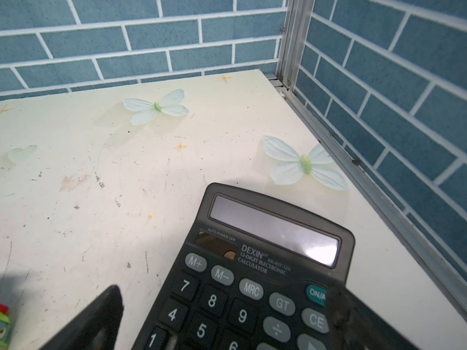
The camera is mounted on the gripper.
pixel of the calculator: (255, 269)
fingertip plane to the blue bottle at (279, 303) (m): not in frame
